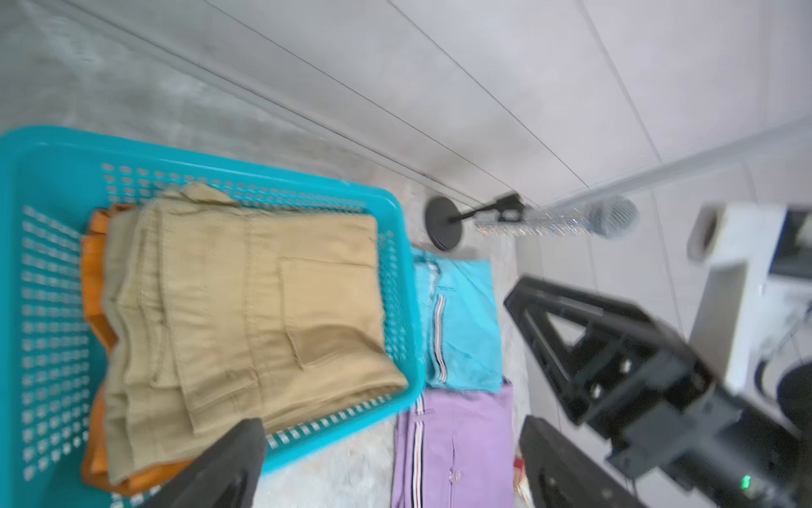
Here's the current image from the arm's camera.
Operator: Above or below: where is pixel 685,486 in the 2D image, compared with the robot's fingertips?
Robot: below
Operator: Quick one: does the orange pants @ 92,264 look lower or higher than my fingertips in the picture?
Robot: higher
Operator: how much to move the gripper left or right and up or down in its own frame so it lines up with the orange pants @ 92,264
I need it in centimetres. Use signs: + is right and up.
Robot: -26.3, -2.6
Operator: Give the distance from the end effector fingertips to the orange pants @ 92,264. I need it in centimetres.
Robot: 30.4
